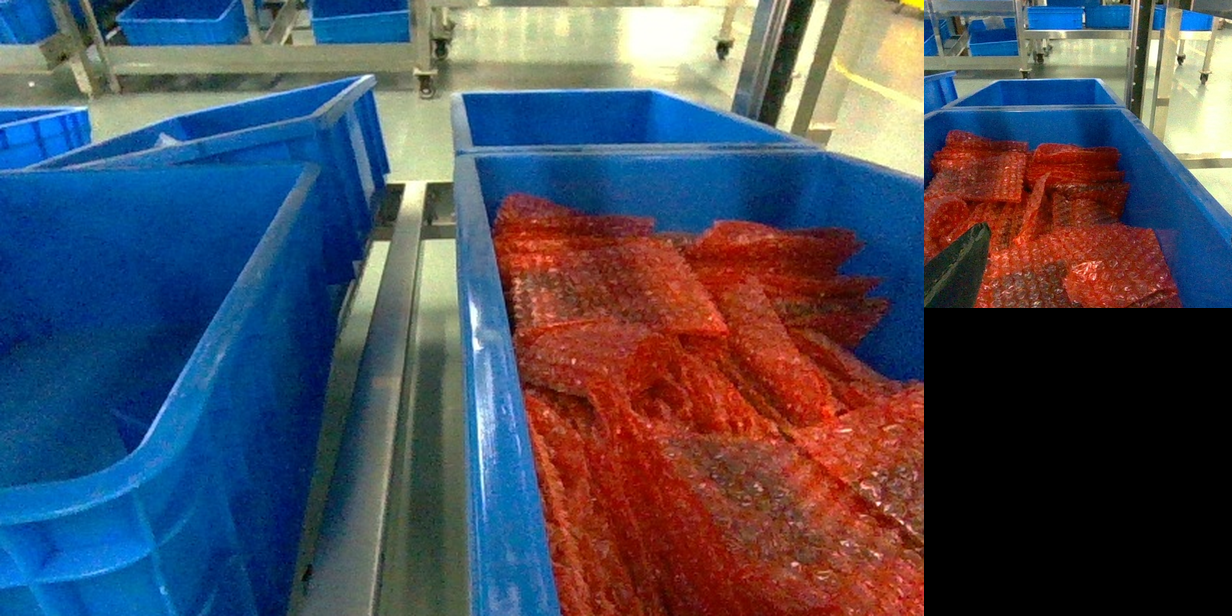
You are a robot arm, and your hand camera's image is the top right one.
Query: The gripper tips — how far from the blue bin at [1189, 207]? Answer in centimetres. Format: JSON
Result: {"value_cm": 15.5}
